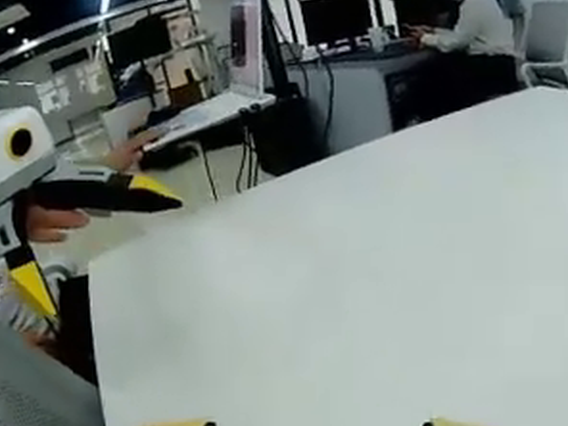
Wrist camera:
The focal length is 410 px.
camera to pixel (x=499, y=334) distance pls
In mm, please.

272 millimetres

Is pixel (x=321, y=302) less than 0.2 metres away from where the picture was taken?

no

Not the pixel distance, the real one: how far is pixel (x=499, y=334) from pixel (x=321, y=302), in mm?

163 millimetres

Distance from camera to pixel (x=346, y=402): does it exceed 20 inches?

no

